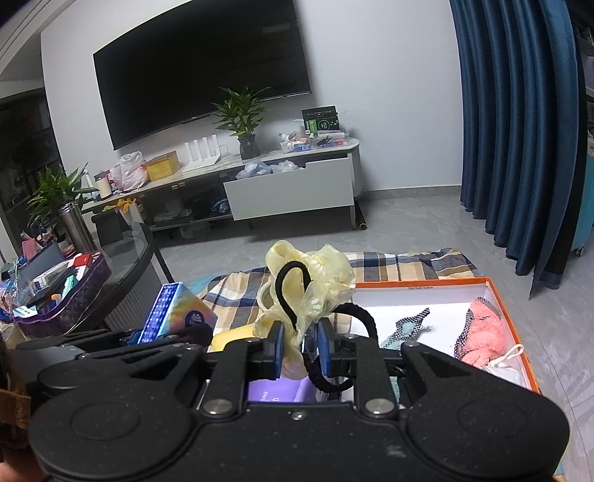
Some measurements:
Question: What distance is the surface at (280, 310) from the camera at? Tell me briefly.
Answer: The surface at (280, 310) sits about 0.14 m away.

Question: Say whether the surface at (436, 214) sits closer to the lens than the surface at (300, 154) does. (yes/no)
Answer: no

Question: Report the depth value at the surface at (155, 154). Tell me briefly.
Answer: The camera is 1.64 m from the surface at (155, 154).

